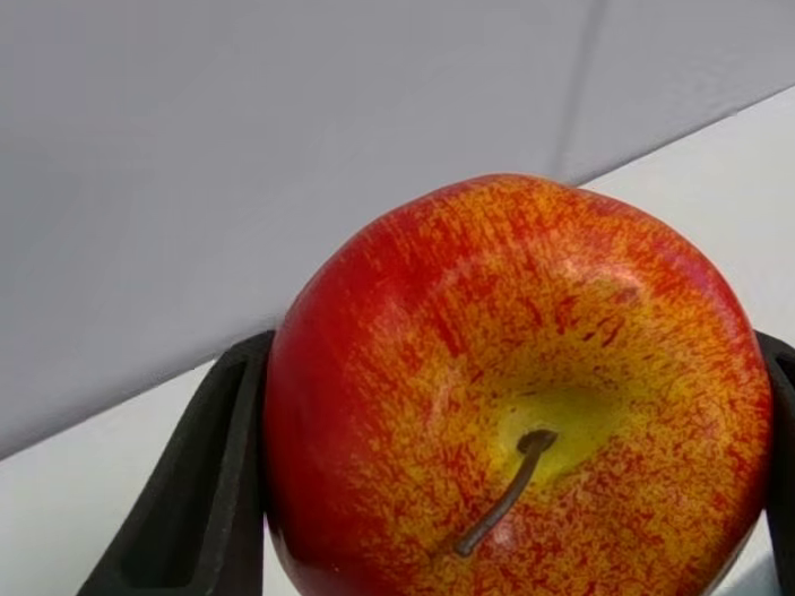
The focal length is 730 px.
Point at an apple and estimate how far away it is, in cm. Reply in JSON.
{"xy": [516, 405], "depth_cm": 9.0}
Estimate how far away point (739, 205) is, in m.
0.579
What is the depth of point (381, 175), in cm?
43.8
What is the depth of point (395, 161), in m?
0.434
